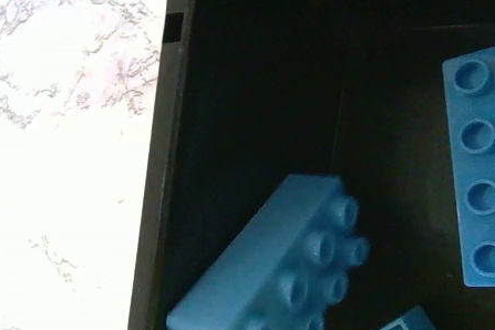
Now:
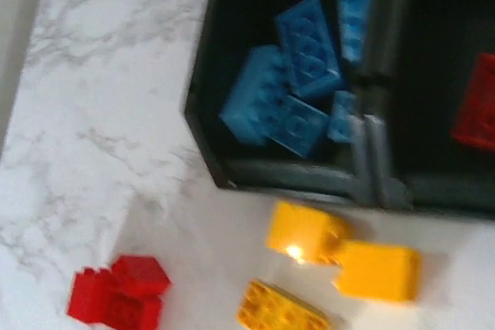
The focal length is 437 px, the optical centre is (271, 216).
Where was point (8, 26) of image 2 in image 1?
out of view
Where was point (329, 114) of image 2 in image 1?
out of view
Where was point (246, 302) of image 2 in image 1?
out of view
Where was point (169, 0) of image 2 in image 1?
[131, 37]
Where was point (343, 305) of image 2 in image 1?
out of view
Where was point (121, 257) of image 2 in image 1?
out of view
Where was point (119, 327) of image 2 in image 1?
out of view
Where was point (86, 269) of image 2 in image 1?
out of view
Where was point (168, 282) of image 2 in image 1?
out of view
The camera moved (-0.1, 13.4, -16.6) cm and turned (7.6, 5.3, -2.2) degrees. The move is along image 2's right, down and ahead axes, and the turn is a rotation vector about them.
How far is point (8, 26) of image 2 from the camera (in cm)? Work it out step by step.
Same point in image 1: out of view, so can't triangulate
Estimated depth ≈ 57.1 cm
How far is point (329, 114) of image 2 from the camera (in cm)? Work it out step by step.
Same point in image 1: out of view, so can't triangulate
Estimated depth ≈ 28.8 cm
